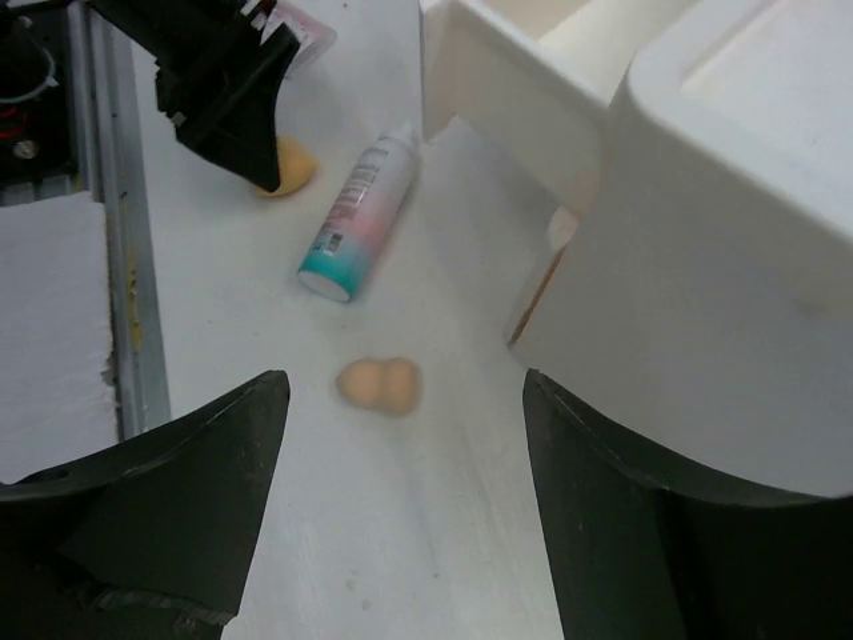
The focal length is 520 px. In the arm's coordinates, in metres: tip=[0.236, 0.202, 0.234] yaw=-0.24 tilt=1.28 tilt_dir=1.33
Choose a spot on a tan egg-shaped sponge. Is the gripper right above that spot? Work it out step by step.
Tan egg-shaped sponge: at (380, 386)
Spot straight below the gripper: (418, 477)
Gap right in the picture ≈ -0.025 m
Gap up in the picture ≈ 0.055 m
Picture right, in the arm's axes = (cos(yaw), sin(yaw)) = (cos(-0.24), sin(-0.24)) = (0.971, -0.238)
Picture up, in the arm's axes = (-sin(yaw), cos(yaw)) = (0.238, 0.971)
Move = gap right · picture right + gap up · picture up = -0.025 · (0.971, -0.238) + 0.055 · (0.238, 0.971) = (-0.011, 0.059) m
New position = tip + move = (0.236, 0.202) + (-0.011, 0.059) = (0.225, 0.261) m
Distance to move = √((-0.011)² + 0.059²) = 0.060 m
Lined up (within 0.02 m)? 0.060 ≥ 0.02, so no
